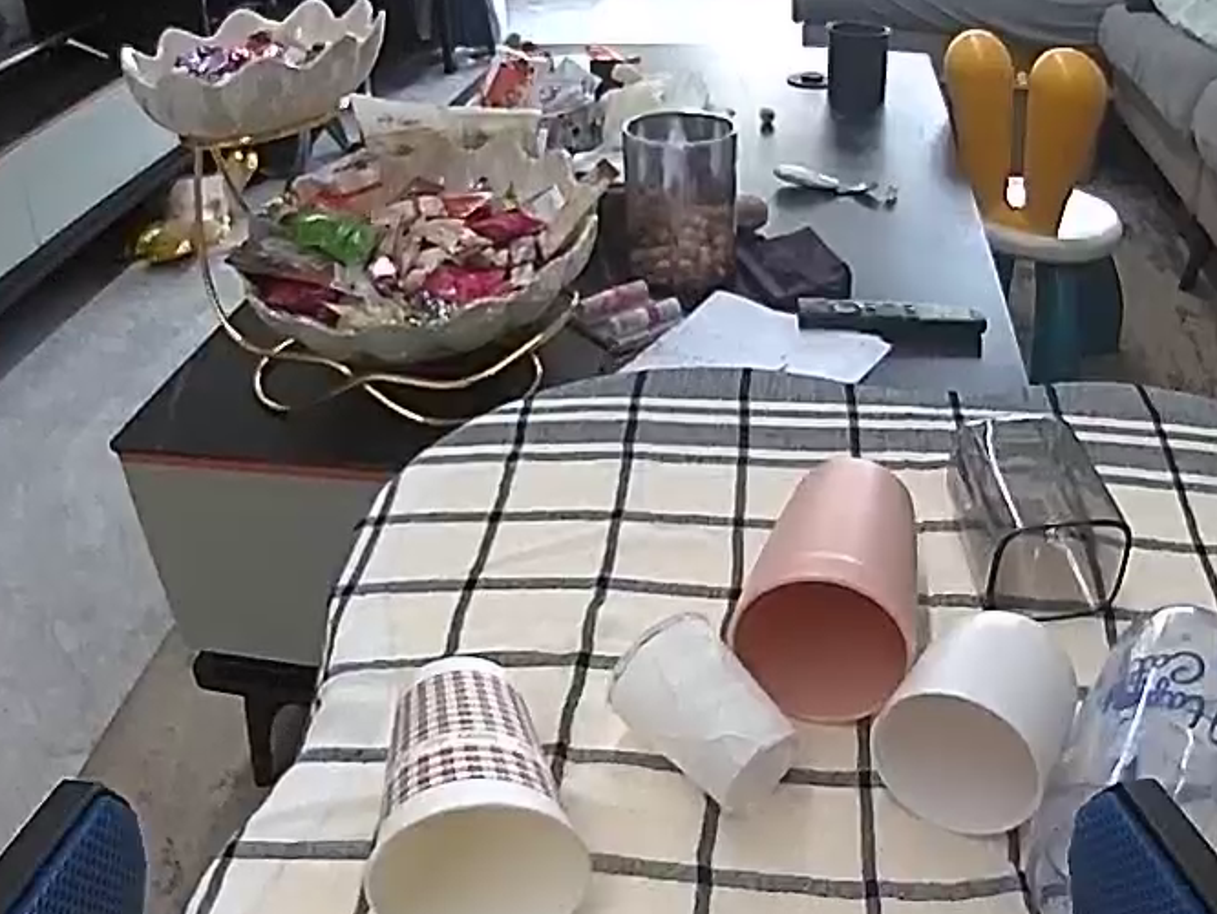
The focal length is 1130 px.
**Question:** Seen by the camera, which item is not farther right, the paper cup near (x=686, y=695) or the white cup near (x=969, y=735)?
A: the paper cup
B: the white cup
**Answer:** A

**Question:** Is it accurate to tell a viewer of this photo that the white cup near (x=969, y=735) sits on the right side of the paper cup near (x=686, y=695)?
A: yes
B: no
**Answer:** A

